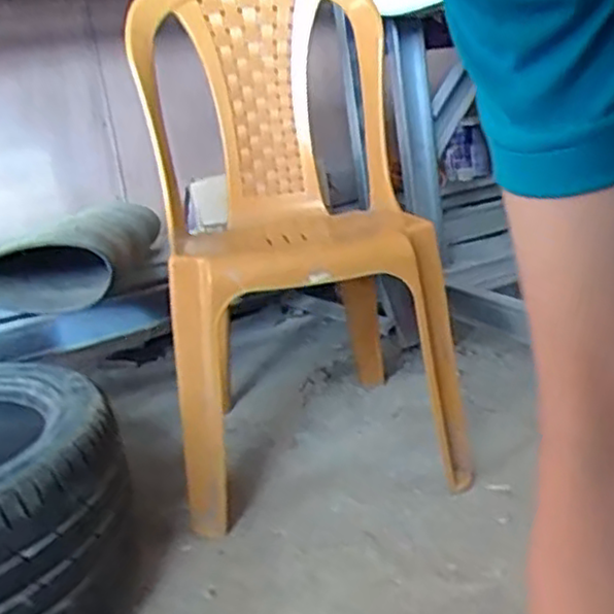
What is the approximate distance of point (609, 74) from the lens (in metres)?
0.234

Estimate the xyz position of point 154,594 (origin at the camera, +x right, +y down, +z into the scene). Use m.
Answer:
(-0.206, 0.388, 1.032)

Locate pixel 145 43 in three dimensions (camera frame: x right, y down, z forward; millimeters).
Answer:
(-255, -416, 1198)

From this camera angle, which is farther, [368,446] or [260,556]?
[368,446]

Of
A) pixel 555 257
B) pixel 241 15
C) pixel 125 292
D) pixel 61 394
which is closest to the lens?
pixel 555 257

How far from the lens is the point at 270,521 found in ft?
3.863

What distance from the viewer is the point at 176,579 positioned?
1.064m

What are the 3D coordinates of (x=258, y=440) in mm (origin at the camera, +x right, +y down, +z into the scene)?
(-90, 245, 1400)

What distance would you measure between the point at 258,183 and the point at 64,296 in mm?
390

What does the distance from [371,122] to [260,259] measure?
0.400 meters

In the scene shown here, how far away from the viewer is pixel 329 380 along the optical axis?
5.345 ft

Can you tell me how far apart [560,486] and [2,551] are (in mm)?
690

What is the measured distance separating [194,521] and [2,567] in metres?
0.390

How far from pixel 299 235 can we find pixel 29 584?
2.331ft

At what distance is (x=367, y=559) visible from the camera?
1.028 metres

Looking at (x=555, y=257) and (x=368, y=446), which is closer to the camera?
(x=555, y=257)

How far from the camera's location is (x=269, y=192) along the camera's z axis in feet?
4.485

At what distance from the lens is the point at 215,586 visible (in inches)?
41.09

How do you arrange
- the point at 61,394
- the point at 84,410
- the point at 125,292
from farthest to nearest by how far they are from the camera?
the point at 125,292, the point at 61,394, the point at 84,410

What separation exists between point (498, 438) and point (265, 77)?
832 mm

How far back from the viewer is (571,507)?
0.276m

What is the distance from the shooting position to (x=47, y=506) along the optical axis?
2.742 feet

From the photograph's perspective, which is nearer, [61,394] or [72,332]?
[61,394]
